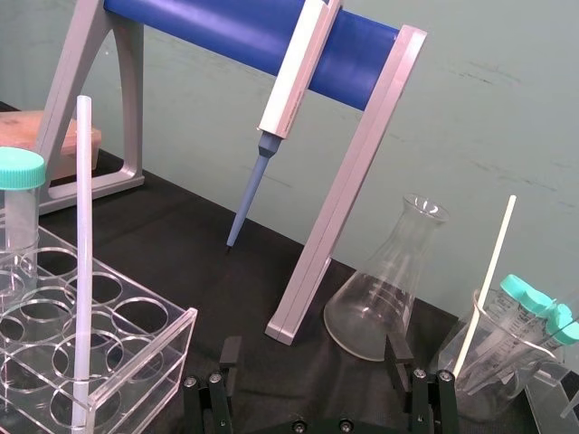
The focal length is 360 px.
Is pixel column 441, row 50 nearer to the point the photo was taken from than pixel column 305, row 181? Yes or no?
yes
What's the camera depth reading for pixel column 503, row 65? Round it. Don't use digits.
fifty-six centimetres
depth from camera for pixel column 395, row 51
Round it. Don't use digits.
twenty-seven centimetres
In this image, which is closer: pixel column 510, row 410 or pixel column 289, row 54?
pixel column 289, row 54
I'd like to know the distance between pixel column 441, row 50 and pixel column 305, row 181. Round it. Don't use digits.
thirty-four centimetres
